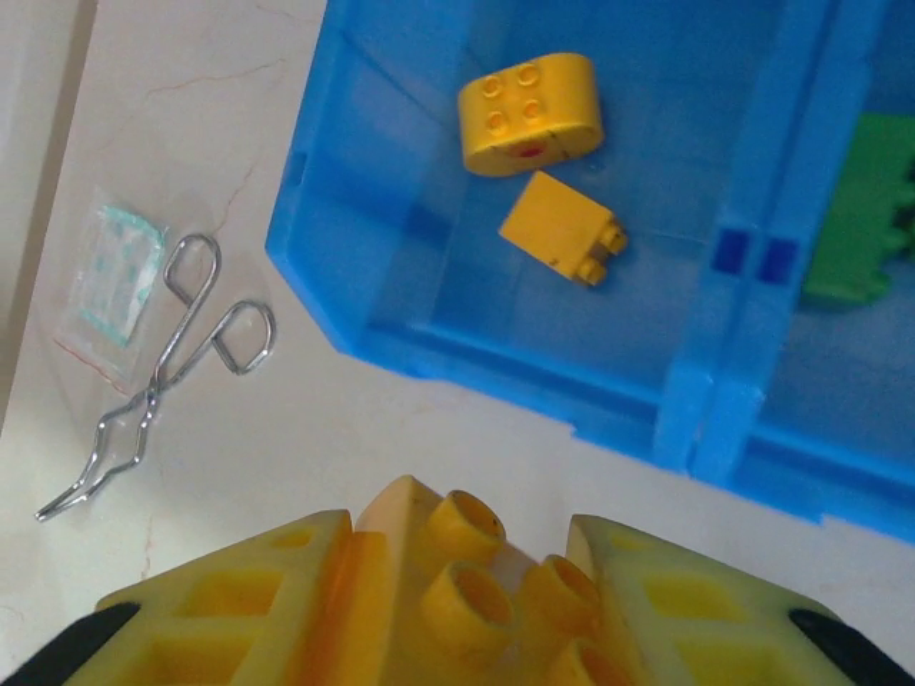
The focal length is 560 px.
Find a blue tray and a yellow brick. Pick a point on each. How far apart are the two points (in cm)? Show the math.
Blue tray: pixel (716, 167), depth ≈ 23.5 cm
Yellow brick: pixel (532, 113), depth ≈ 23.2 cm
Difference across the image ≈ 8.1 cm
Depth difference = 23.5 - 23.2 = 0.3 cm
Distance = sqrt(difference across the image^2 + depth difference^2) = sqrt(8.1^2 + 0.3^2) = 8.1 cm
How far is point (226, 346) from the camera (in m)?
0.355
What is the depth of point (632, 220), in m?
0.250
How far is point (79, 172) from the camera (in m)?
0.431
